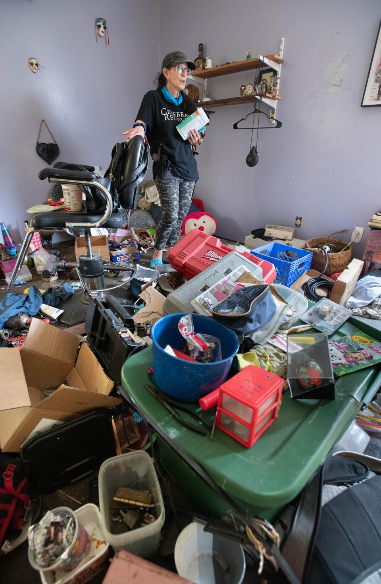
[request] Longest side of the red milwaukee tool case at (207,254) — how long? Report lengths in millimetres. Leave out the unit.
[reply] 484
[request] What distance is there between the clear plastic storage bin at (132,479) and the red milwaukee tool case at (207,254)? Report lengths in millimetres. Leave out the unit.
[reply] 931
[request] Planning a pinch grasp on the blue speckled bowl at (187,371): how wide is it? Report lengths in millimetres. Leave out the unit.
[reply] 207
